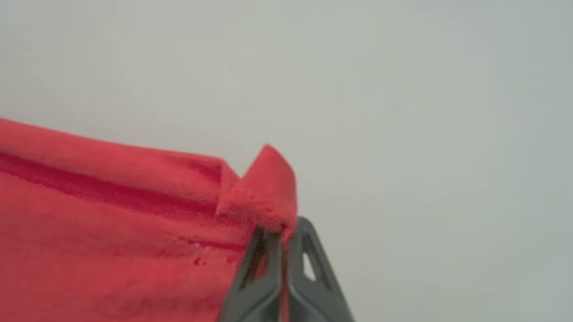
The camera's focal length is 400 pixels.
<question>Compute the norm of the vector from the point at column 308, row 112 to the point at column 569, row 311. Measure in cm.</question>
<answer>Roughly 33.7 centimeters.</answer>
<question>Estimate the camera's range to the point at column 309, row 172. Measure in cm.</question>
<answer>Around 35.7 centimeters.</answer>
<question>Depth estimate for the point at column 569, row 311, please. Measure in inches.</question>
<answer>15.4 inches, roughly.</answer>
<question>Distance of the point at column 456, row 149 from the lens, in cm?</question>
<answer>It's about 35.2 centimeters away.</answer>
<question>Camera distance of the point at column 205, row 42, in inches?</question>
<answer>13.1 inches, roughly.</answer>
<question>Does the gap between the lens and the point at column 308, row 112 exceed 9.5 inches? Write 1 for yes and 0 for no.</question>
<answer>1</answer>
